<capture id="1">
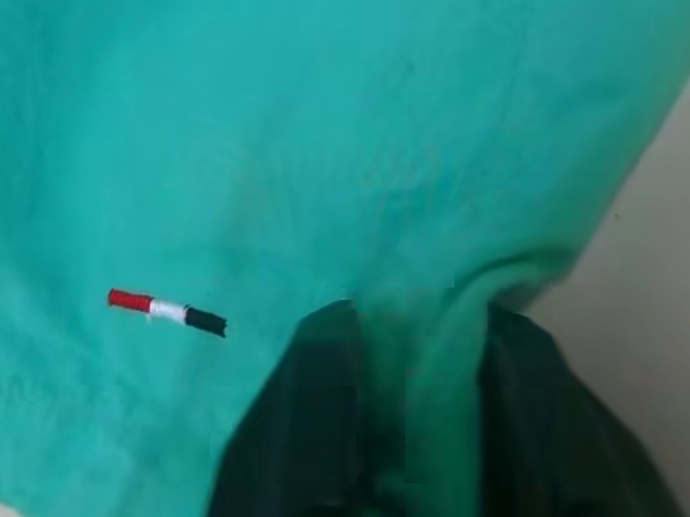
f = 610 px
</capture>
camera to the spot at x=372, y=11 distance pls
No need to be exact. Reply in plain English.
It's roughly 10 centimetres from the lens.
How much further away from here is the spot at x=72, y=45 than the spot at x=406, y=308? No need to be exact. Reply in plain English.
Close to 4 centimetres.
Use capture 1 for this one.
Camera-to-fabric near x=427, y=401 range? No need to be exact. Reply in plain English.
Depth: 8 centimetres.
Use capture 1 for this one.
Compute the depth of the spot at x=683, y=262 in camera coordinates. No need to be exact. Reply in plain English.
Approximately 8 centimetres.
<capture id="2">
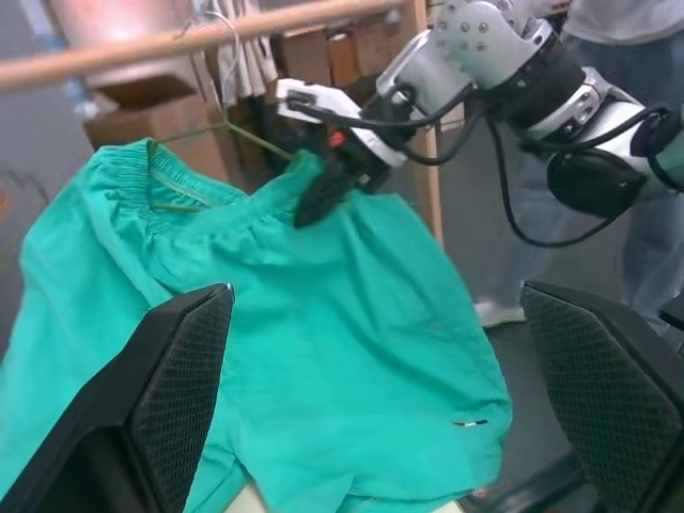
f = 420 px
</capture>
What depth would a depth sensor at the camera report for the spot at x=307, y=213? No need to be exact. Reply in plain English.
Maybe 35 centimetres.
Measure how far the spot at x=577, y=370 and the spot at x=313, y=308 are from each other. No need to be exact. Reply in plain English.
They're about 30 centimetres apart.
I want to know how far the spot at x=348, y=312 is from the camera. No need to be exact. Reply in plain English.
About 37 centimetres from the camera.
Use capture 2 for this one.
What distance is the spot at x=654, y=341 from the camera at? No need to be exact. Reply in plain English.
It's roughly 7 centimetres from the lens.
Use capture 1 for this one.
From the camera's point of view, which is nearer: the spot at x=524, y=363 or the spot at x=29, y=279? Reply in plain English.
Going with the spot at x=524, y=363.
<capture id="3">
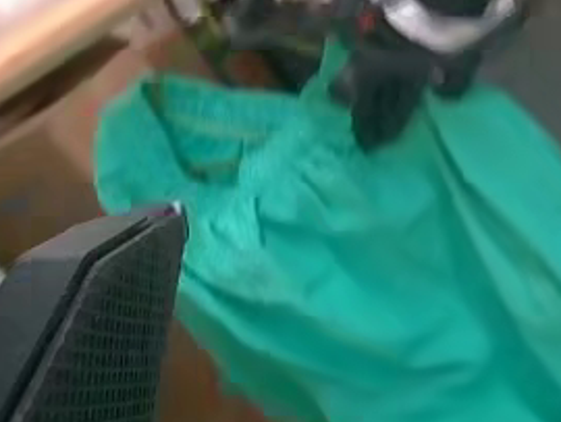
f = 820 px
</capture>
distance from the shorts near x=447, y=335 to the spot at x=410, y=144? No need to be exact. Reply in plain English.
About 11 centimetres, straight-line.
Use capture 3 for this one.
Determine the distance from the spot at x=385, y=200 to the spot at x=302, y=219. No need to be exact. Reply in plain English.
Around 4 centimetres.
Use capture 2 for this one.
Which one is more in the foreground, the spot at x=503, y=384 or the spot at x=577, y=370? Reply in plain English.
It's the spot at x=577, y=370.
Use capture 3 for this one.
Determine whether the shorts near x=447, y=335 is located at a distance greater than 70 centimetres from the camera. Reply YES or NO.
NO
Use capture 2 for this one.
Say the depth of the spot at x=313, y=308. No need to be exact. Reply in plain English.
Looks like 37 centimetres.
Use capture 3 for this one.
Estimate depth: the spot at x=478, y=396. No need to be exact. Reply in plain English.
44 centimetres.
